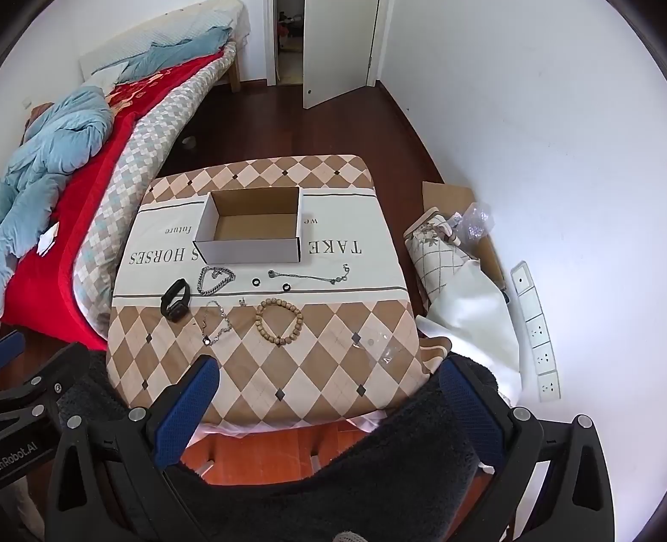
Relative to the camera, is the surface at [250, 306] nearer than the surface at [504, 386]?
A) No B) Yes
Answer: B)
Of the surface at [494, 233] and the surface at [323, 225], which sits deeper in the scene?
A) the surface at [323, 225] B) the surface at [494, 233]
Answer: B)
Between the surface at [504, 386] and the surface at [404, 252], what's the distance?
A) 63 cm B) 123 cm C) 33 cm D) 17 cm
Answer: A)
